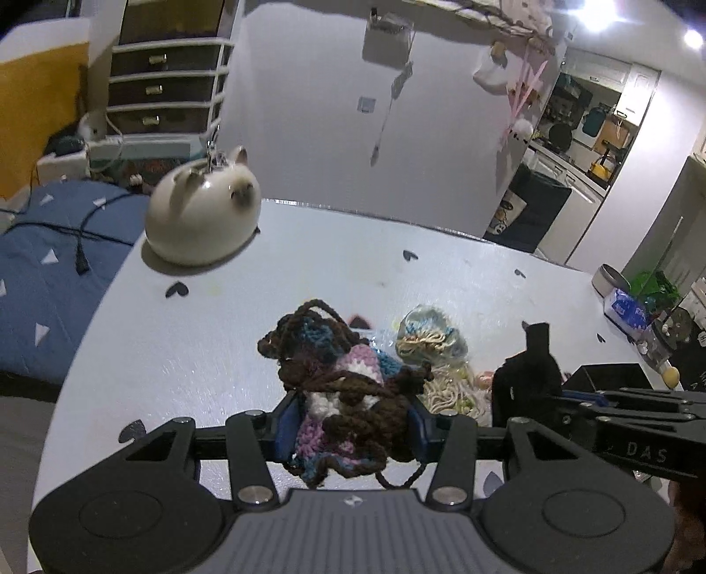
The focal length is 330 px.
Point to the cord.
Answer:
[317,304]

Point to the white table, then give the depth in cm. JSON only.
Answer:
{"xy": [212, 353], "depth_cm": 30.2}

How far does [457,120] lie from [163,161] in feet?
3.164

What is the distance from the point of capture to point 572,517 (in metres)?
0.044

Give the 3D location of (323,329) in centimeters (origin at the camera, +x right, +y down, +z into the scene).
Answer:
(-1.3, 0.3, 14.5)

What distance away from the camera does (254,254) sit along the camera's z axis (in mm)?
425

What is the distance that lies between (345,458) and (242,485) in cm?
6.1

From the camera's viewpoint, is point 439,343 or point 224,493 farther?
point 439,343

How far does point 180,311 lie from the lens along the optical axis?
1.066 feet

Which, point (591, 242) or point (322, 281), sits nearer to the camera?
point (322, 281)

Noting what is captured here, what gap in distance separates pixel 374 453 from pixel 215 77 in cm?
93.4

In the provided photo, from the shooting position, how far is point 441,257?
21.63 inches

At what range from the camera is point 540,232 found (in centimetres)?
143.3

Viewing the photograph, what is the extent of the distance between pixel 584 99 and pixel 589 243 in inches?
62.90

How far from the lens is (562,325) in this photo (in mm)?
519

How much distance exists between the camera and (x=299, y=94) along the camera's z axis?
2.847 ft

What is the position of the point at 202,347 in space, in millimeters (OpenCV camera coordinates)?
(-149, 24, 304)

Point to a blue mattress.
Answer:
[40,283]

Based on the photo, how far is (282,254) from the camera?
0.438 meters

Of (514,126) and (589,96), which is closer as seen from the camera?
(514,126)

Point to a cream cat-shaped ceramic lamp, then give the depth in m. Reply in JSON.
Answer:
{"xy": [203, 217], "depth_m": 0.337}
